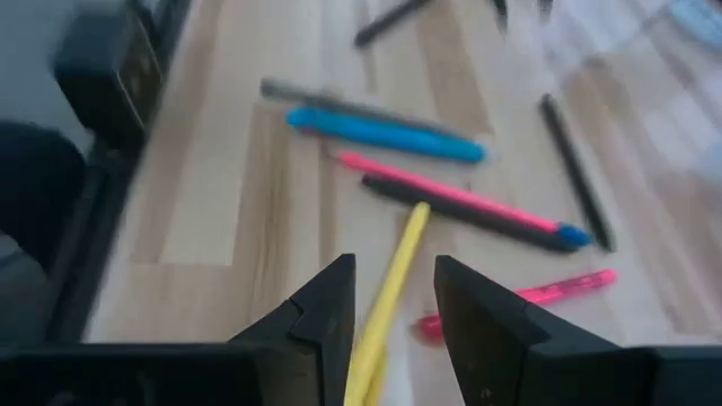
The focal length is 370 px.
What up/down adjustment of the end effector, in its own frame, centers it on the yellow pen at x=389, y=283, in centimeters? No need to be exact.
Answer: down by 5
Ignoring left-right and up-down, how far ahead of the fingers along the approach axis is the yellow pen at x=389, y=283, in centimeters? No need to be exact. Leave out the unit.
Answer: 7
